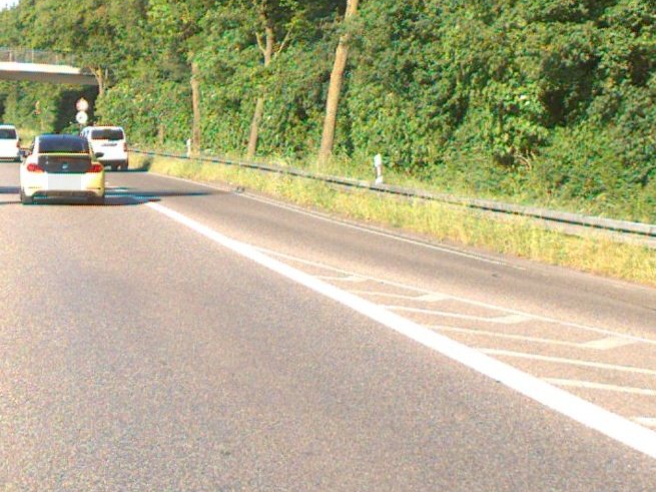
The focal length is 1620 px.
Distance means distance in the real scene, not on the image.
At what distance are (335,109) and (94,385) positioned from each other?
127ft

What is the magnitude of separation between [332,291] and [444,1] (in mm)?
22494

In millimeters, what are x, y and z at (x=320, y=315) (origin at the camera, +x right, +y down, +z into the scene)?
(-70, 568, 14280)

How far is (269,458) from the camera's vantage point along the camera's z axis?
307 inches

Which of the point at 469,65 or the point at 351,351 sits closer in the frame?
the point at 351,351

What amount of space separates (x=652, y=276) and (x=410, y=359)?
10.6 metres

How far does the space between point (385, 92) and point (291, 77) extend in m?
10.9

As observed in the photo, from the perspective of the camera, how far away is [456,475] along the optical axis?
24.9 feet

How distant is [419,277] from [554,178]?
39.0 ft

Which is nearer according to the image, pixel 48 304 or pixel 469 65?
pixel 48 304

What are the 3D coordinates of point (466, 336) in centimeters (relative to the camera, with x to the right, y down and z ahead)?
(107, 67, 1304)

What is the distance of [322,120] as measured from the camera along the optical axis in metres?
51.1

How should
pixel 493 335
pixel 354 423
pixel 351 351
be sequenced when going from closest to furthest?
pixel 354 423 → pixel 351 351 → pixel 493 335

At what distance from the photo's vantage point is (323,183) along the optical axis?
120ft

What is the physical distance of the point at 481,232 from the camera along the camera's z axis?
26.4m

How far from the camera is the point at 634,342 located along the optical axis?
13638mm

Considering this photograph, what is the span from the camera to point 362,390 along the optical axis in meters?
9.91

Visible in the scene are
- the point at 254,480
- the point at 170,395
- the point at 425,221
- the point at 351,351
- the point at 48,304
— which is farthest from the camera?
the point at 425,221

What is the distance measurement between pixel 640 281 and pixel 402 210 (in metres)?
9.09

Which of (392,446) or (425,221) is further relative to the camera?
(425,221)

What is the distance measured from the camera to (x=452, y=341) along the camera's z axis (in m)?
12.6

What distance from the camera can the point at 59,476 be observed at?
7.21 metres

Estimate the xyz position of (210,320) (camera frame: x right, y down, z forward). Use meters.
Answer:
(-0.97, 0.59, 13.51)
